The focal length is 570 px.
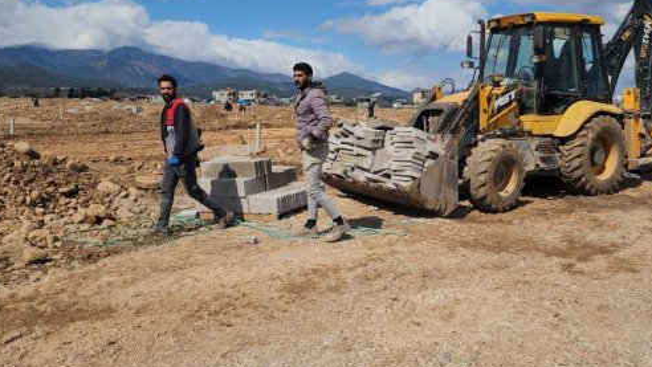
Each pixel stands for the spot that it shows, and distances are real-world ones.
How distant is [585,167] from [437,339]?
238 inches

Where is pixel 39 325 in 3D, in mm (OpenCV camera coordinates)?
(-2207, 1093, 4619)

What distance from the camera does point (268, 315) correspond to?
4586 millimetres

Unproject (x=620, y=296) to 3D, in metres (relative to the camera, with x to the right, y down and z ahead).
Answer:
(2.55, 0.98, 4.74)

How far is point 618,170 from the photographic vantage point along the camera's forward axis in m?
9.55

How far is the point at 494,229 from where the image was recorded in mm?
7162

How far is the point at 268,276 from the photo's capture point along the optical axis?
5479mm

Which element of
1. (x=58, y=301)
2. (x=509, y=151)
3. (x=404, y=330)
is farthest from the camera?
(x=509, y=151)

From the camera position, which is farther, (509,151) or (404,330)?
(509,151)

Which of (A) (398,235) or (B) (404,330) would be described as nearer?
(B) (404,330)

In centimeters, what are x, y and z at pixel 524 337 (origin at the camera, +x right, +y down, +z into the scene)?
(142, 110, 398)

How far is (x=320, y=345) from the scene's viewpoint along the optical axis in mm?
4008

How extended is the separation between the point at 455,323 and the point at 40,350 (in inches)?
117

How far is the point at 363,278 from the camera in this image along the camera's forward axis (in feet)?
17.6

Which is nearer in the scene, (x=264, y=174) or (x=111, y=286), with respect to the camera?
(x=111, y=286)

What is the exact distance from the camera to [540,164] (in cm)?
871

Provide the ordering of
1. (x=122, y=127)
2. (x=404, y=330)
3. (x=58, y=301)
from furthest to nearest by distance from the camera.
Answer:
(x=122, y=127), (x=58, y=301), (x=404, y=330)

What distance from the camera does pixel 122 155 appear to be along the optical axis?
15.6 m

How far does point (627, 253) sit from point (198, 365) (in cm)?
468

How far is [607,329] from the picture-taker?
408cm

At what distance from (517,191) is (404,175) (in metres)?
2.08

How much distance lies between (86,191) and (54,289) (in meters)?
3.86

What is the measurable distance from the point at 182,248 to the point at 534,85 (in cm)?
608
